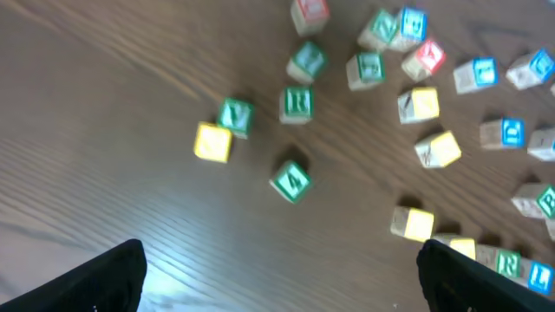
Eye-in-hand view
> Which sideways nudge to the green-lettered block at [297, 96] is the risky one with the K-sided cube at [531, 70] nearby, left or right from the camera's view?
right
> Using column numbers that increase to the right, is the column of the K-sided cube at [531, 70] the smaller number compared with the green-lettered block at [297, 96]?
no
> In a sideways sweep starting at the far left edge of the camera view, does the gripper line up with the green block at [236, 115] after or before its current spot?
before
